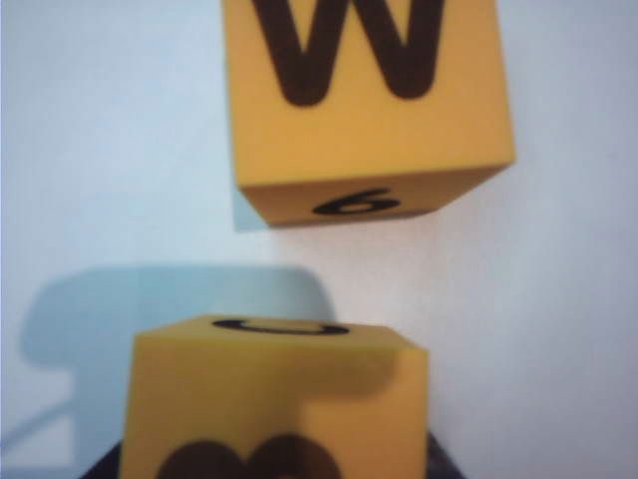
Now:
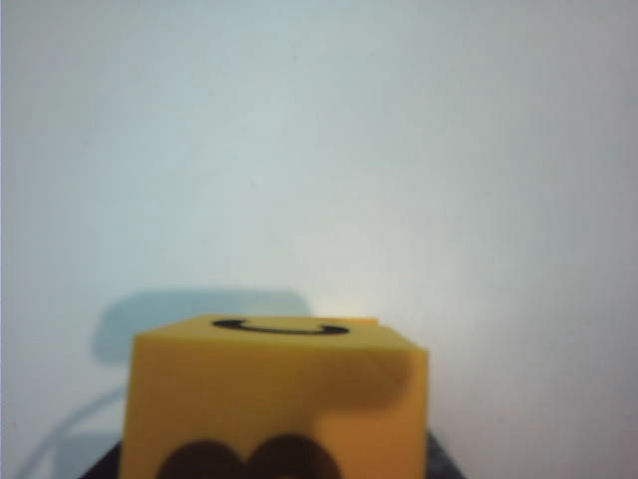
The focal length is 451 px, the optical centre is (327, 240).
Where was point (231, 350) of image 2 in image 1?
moved
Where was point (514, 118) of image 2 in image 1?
out of view
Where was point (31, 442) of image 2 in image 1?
out of view
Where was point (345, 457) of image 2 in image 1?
moved
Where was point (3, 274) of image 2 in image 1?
out of view
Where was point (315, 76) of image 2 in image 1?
out of view
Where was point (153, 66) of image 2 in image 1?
out of view
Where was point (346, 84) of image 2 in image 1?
out of view
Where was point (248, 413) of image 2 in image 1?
moved
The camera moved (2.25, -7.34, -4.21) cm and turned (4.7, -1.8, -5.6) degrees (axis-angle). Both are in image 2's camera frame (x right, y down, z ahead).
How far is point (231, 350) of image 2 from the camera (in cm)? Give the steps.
Same point in image 1: it moved, so can't triangulate
Depth: about 7.6 cm
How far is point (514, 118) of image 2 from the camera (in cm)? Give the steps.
Same point in image 1: out of view, so can't triangulate
Depth: about 19.7 cm
